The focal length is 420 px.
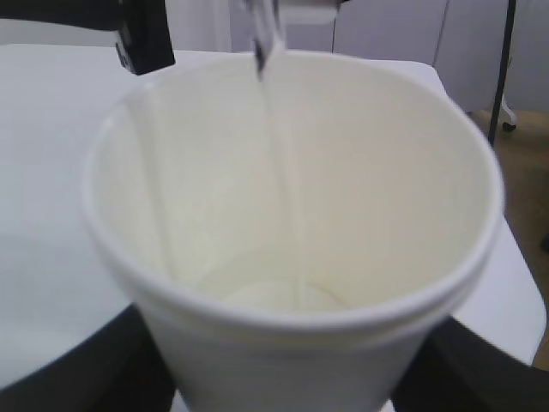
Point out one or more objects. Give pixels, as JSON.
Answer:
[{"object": "cup", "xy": [292, 215]}]

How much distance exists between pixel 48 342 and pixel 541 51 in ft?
5.77

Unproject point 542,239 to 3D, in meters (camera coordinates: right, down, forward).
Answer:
(0.696, 0.124, 1.106)

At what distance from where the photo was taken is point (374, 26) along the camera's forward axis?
131.9 centimetres

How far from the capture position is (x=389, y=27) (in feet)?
4.34

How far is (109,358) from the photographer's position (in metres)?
0.07

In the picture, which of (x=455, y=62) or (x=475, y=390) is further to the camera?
(x=455, y=62)

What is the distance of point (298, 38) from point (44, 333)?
129.5cm

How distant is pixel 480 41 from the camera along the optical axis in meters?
1.35

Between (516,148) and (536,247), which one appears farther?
(516,148)

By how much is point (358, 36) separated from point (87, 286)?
130.9cm

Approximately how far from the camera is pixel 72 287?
7.62 inches

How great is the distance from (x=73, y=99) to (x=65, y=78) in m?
0.05

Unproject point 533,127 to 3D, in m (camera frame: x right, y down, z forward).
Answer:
(0.975, -0.243, 1.601)

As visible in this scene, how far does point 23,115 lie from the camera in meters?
0.34

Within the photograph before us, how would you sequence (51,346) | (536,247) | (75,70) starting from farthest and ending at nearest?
1. (536,247)
2. (75,70)
3. (51,346)

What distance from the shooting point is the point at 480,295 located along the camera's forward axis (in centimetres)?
19.9

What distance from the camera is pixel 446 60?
139.1 cm
